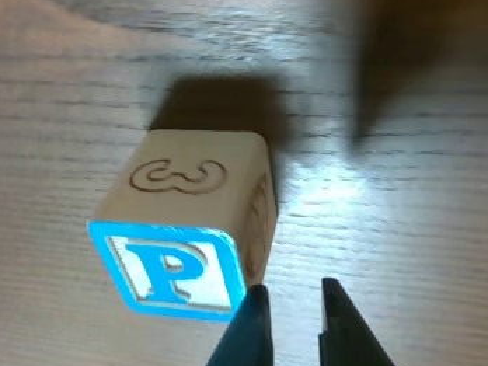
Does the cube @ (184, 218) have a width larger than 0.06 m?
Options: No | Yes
No
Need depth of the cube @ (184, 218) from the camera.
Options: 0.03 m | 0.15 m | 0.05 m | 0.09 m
0.09 m
